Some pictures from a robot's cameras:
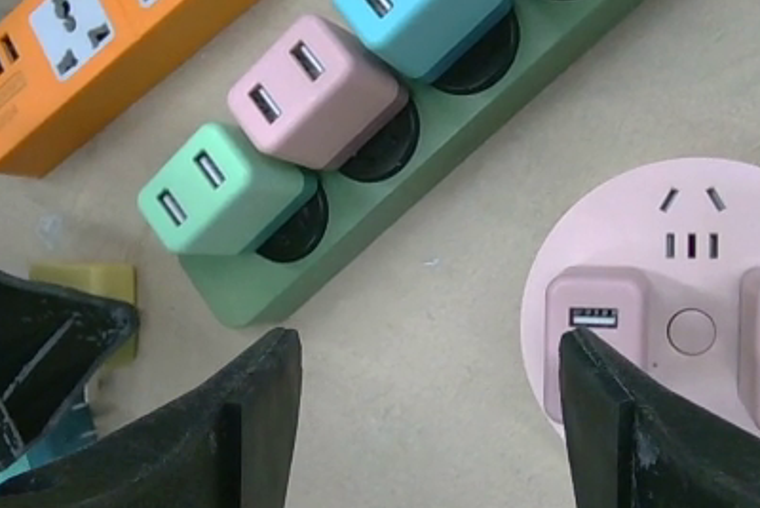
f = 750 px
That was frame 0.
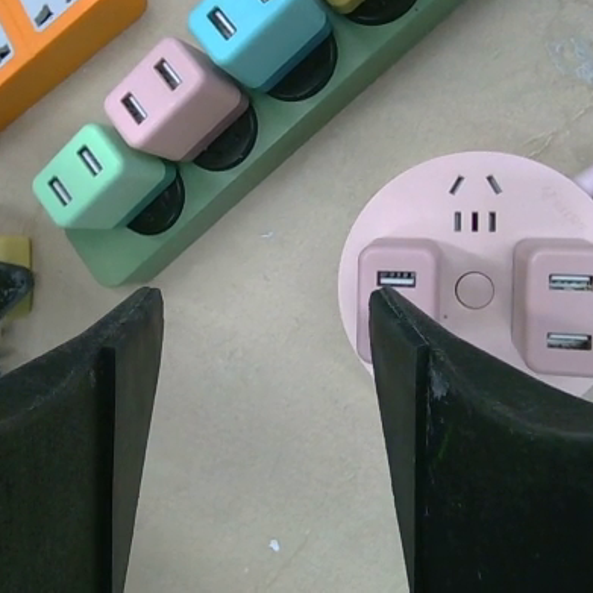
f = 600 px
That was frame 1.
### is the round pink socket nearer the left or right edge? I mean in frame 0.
right

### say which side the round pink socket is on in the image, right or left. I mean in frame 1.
right

